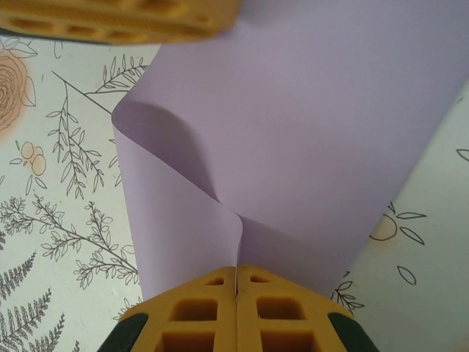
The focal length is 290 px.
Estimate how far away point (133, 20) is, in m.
0.075
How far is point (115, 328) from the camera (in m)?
0.059
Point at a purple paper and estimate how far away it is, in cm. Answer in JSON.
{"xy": [300, 116], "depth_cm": 9.2}
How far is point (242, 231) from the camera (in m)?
0.096
